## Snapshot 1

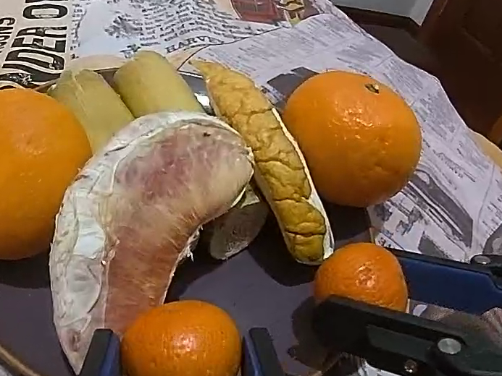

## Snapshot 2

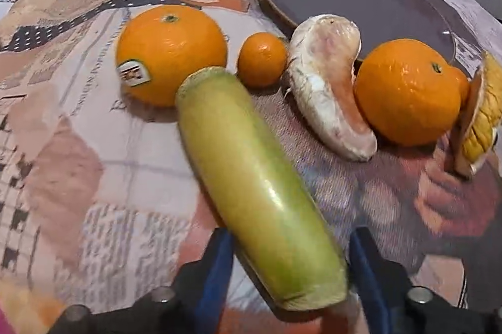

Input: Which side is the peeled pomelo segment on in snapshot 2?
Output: Right.
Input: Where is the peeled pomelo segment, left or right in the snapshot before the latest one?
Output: Left.
